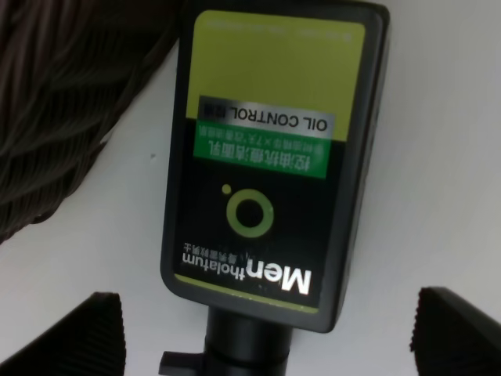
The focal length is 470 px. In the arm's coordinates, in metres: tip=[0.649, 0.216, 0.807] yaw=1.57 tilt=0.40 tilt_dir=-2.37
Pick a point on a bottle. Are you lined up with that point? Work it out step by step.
Bottle: at (274, 157)
Spot straight below the gripper: (289, 276)
Error right in the image ~ -0.004 m
Error up in the image ~ 0.037 m
Image right, in the arm's axes = (cos(yaw), sin(yaw)) = (cos(1.57), sin(1.57)) = (0.001, 1.000)
Image up, in the arm's axes = (-sin(yaw), cos(yaw)) = (-1.000, 0.001)
Move = error right * image right + error up * image up = -0.004 * (0.001, 1.000) + 0.037 * (-1.000, 0.001) = (-0.037, -0.004) m
New position = tip + move = (0.649, 0.216) + (-0.037, -0.004) = (0.612, 0.212) m
Distance to move = sqrt((-0.037)**2 + (-0.004)**2) = 0.037 m
Lined up (within 0.02 m)? 0.037 >= 0.02, so no
